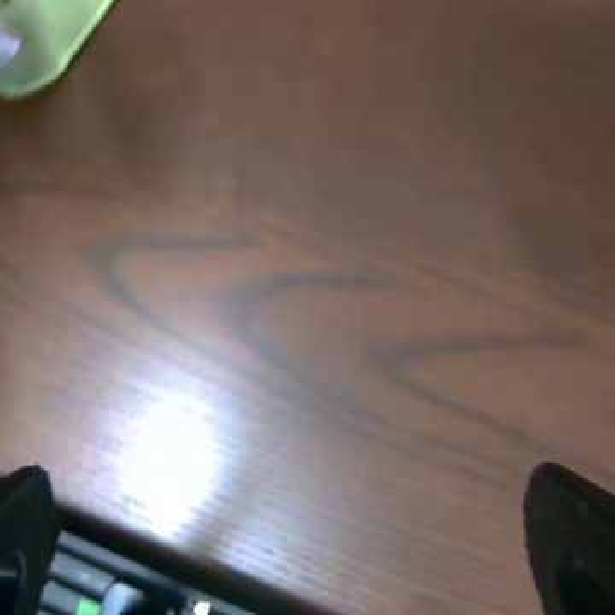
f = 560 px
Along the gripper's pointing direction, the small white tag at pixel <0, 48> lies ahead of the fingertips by 34 centimeters.
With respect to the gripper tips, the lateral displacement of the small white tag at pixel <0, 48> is 19 centimeters to the left.
